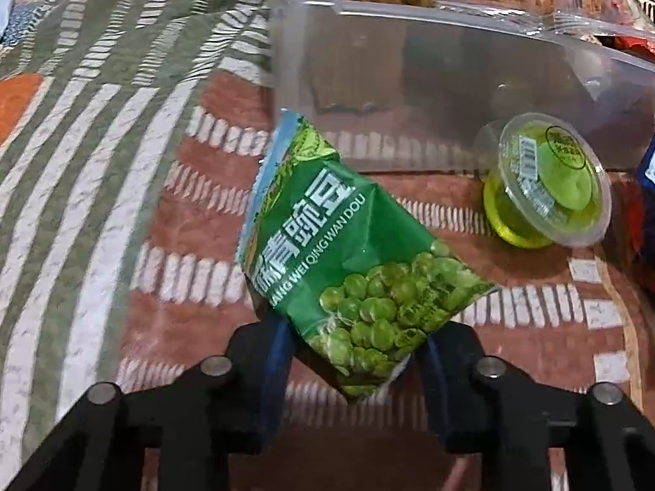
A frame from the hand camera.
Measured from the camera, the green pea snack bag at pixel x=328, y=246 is 4 inches away.
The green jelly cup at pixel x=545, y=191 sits 5 inches from the camera.
